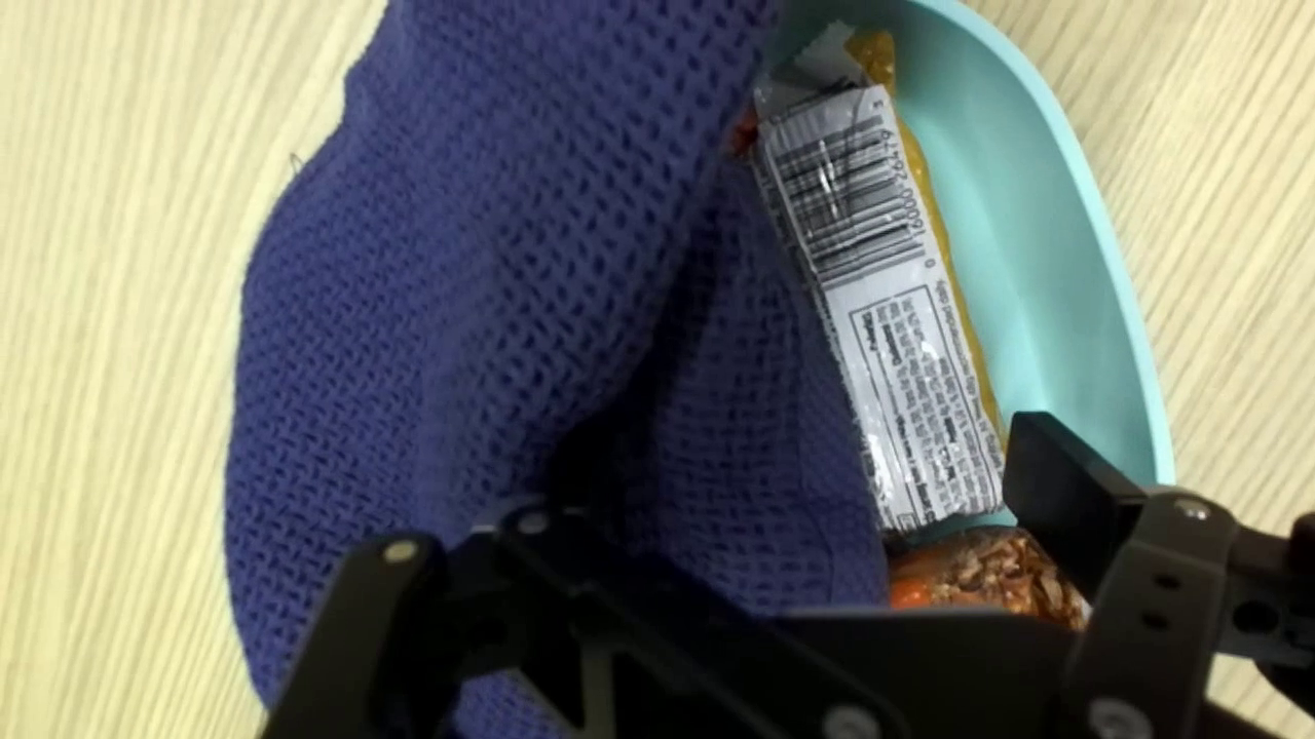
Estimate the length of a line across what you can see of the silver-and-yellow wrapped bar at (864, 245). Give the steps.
True size ≈ 11.3 cm
Edges: (807, 46), (943, 520)
Size in the image = √((943 − 807)² + (520 − 46)²) = 493 px
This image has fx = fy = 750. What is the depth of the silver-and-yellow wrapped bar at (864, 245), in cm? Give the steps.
Depth = focal length × true size / size in the image = 750 × 11.3 / 493 = 17.2 cm
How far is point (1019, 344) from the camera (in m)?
0.190
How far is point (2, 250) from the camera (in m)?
0.235
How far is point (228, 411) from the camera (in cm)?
23.3
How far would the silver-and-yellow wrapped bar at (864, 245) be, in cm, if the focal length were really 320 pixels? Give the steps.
Depth = focal length × true size / size in the image = 320 × 11.3 / 493 = 7.3 cm
